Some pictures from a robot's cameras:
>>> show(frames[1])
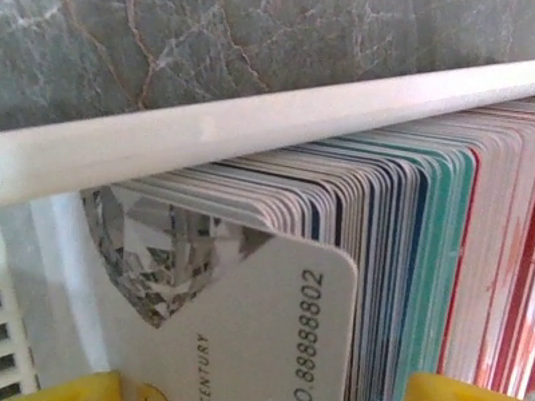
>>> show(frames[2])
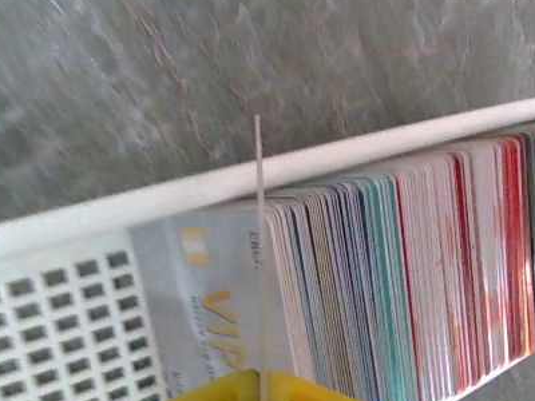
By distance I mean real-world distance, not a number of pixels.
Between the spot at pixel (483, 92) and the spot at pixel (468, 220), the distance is 4 inches.
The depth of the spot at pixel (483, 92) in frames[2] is 10 inches.
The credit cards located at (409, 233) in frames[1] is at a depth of 3 inches.
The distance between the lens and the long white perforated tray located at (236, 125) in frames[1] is 3 inches.
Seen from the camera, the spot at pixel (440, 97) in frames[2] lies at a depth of 9 inches.
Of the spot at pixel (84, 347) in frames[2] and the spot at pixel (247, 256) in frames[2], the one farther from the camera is the spot at pixel (84, 347) in frames[2].
